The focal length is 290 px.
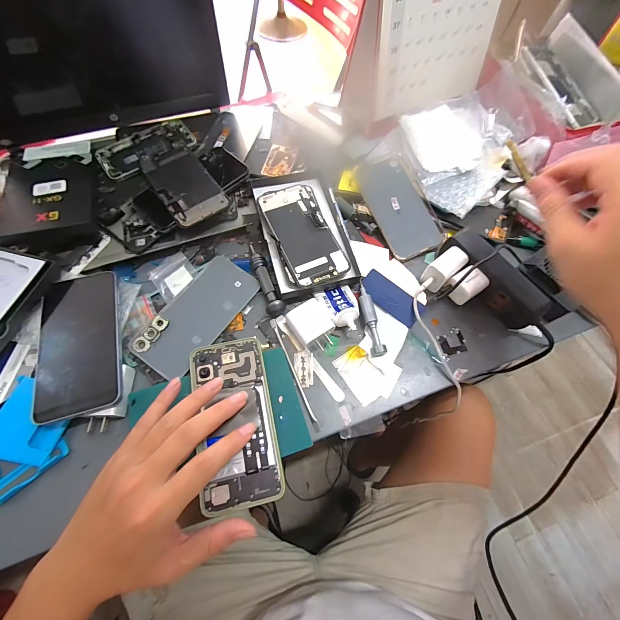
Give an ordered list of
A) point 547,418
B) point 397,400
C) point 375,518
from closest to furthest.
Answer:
point 397,400, point 375,518, point 547,418

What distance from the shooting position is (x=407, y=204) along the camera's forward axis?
1.346ft

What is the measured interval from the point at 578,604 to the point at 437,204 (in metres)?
1.136

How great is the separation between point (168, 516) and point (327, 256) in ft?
0.969

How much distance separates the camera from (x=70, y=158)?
1.276 feet

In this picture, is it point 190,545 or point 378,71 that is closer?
point 190,545

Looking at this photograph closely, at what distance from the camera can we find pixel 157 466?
0.228m

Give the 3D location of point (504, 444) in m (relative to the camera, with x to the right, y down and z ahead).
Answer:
(0.635, 0.438, 0.952)

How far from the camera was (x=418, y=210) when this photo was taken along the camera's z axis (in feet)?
1.336

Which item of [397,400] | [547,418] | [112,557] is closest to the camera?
[112,557]

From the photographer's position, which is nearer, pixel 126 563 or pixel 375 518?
pixel 126 563

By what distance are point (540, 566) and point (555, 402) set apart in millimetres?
494

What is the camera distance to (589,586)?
0.780 metres

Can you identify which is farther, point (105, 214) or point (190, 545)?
point (105, 214)

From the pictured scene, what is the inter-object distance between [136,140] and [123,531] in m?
0.472

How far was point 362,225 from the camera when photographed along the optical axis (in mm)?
410

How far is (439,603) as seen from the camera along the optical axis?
0.403m

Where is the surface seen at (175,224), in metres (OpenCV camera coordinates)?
(-0.167, -0.107, 0.367)

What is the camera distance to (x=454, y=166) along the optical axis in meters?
0.409

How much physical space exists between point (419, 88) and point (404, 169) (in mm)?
155

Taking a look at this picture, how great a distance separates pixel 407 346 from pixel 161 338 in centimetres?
28.4

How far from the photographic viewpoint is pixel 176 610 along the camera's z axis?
1.268ft

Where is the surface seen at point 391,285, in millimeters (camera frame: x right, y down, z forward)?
(101, -30, 364)
